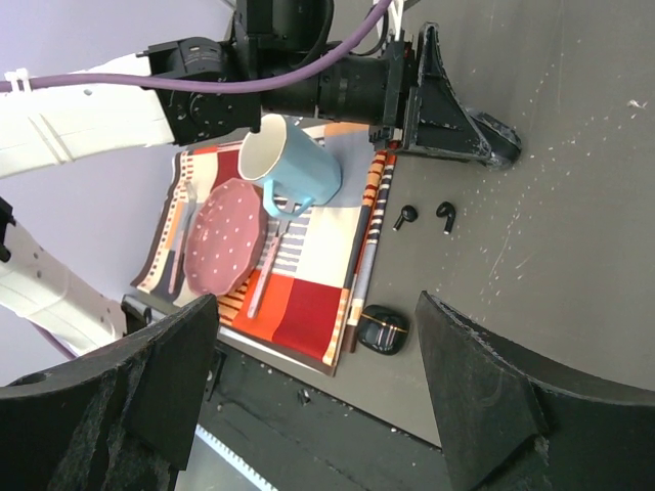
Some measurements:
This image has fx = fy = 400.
The surface at (238, 121) is at a depth of thirteen inches.
The depth of the surface at (254, 121) is thirteen inches.
The distance between the lens and the surface at (177, 125) is twelve inches.
